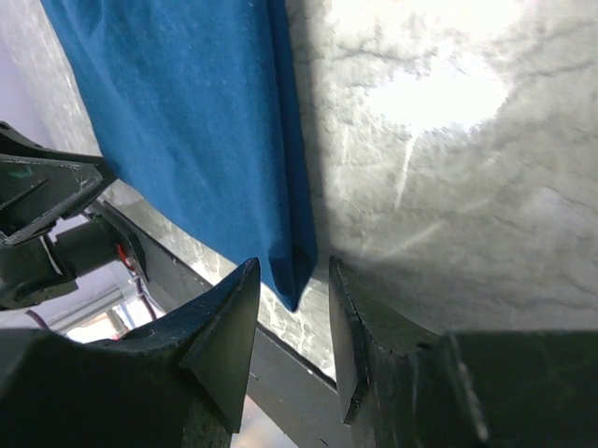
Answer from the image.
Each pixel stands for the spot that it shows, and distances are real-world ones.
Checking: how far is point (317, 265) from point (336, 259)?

~0.8 inches

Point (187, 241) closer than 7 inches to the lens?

no

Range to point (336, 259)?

~5.6 inches

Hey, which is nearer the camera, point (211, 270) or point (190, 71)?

point (190, 71)

